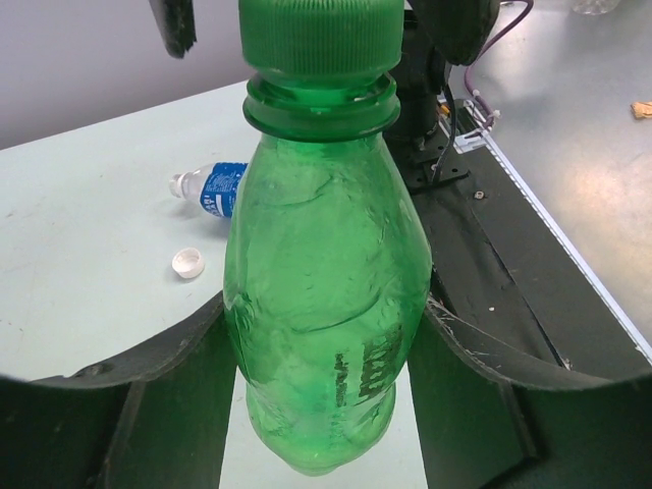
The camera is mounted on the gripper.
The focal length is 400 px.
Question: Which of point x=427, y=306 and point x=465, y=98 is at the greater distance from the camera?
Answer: Point x=465, y=98

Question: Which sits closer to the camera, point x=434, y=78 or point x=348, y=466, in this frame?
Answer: Point x=348, y=466

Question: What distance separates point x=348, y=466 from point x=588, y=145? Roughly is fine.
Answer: Around 0.41 m

